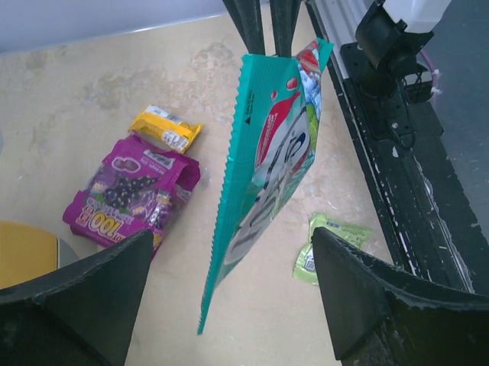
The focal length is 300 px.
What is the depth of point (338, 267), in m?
0.11
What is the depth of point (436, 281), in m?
0.40
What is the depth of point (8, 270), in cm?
27.9
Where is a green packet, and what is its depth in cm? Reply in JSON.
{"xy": [355, 234], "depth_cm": 42.1}
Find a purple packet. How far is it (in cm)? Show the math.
Pixel: (140, 188)
Edge pixels: (102, 245), (161, 149)
Size in pixels = √((161 - 102)² + (245 - 149)²) = 113 px
Real size ≈ 16.1 cm
Depth = focal length × real size / size in pixels = 300 × 16.1 / 113 = 42.7 cm
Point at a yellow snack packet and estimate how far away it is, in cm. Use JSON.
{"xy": [157, 123], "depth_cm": 48.9}
